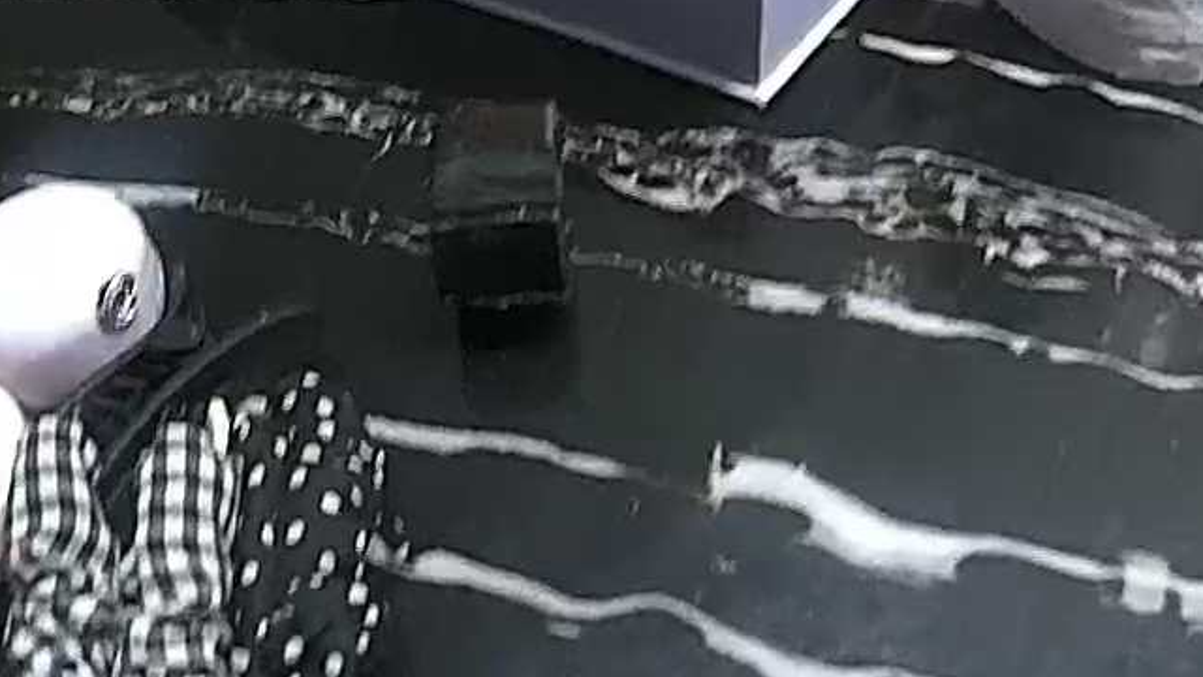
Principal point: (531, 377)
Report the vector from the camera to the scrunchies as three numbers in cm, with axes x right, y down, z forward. (-5.1, 3.4, 17.7)
